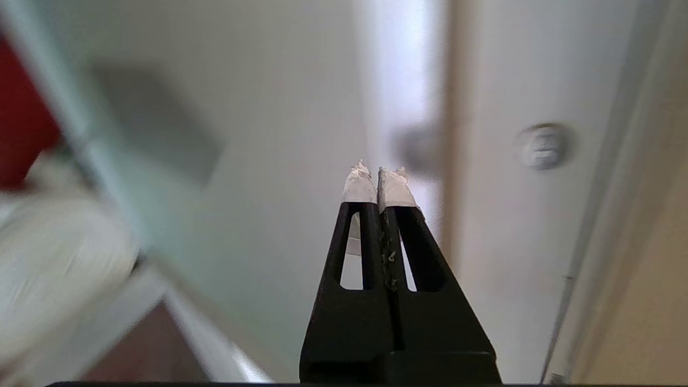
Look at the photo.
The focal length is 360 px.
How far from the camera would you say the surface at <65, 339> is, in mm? about 566 mm
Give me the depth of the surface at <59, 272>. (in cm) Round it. about 58 cm
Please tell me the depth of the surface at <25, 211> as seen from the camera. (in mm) about 537 mm
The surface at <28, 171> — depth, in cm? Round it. about 61 cm
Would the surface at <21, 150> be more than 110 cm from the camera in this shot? no
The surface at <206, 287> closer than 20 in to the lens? no
